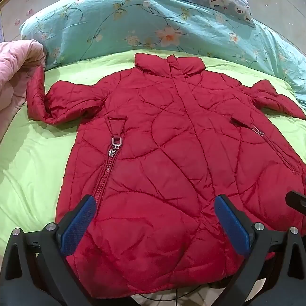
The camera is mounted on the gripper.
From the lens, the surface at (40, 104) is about 267 mm away.
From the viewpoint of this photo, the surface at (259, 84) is 336 mm away.
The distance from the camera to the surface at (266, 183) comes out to 185 mm.
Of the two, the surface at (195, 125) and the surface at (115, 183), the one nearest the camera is the surface at (115, 183).
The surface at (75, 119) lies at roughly 327 mm from the camera.
